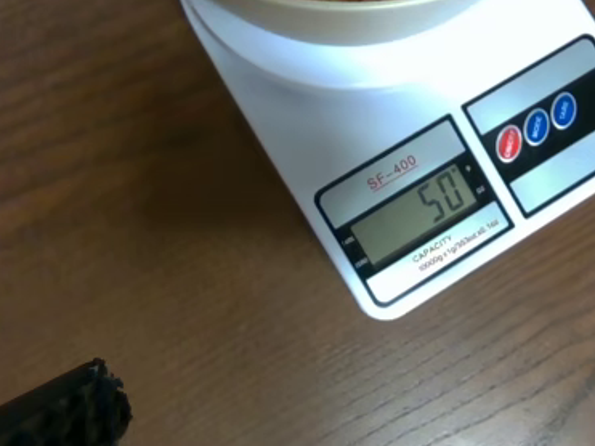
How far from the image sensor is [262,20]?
0.538 ft

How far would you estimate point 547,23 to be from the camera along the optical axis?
0.686 ft

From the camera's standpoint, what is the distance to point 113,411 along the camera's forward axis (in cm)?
10.6

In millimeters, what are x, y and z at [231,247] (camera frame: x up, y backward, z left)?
(-11, -235, 28)

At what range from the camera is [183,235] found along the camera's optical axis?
0.779 feet

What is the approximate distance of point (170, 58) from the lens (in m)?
0.25

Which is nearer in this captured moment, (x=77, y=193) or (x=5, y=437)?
(x=5, y=437)

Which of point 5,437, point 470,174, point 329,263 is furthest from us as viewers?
point 329,263

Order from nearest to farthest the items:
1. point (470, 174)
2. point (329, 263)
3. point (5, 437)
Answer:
point (5, 437) < point (470, 174) < point (329, 263)

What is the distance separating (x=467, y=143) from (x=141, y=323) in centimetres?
15.8

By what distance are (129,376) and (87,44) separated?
0.490ft

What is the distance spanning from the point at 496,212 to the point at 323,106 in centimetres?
8.4

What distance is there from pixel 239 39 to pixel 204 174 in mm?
63

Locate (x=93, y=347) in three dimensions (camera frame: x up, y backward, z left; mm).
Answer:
(-53, -236, 85)

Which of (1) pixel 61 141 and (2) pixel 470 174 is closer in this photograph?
(2) pixel 470 174

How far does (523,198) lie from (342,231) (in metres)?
0.08

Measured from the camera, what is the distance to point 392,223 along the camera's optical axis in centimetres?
21.1

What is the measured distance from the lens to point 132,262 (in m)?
0.24

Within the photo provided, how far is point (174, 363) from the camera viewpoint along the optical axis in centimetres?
23.2

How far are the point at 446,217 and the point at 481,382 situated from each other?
75mm

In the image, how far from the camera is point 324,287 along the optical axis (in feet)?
0.75

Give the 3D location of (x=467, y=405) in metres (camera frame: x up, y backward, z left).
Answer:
(-0.079, -0.219, -0.074)
